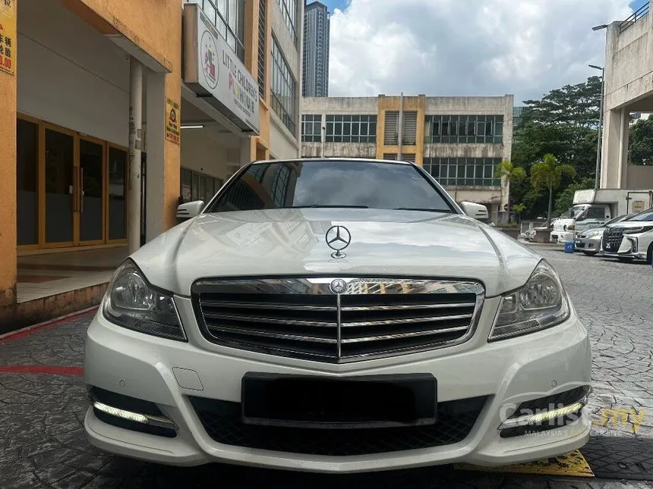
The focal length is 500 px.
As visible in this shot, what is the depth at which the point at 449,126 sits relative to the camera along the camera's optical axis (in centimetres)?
4609

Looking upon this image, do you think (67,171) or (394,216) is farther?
(67,171)

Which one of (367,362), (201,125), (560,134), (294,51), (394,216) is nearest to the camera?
(367,362)

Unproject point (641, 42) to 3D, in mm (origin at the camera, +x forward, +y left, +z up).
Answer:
(25250, -16001, 10282)

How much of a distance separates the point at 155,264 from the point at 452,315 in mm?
1111

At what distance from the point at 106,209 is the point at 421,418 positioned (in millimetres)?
11948

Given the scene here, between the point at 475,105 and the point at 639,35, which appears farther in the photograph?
the point at 475,105

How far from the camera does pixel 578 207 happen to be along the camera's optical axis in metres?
24.5

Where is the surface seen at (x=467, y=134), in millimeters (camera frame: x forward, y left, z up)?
(46000, -13014, 10173)

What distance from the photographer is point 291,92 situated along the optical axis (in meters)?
24.1

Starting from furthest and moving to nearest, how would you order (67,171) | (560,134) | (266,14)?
(560,134)
(266,14)
(67,171)

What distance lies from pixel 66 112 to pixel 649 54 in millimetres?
26470

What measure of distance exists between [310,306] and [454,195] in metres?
45.2

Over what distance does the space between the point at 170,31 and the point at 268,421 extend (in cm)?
782

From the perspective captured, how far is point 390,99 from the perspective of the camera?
46.7m

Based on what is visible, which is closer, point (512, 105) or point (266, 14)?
point (266, 14)

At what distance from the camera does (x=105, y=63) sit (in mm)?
9766

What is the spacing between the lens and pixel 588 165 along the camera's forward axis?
54156 millimetres

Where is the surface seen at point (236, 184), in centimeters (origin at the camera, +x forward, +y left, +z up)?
(340, 61, 41)

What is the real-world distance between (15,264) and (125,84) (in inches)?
320

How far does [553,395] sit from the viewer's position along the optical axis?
1.71 m

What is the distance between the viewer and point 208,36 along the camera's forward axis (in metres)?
9.06

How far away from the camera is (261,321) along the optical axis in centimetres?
169
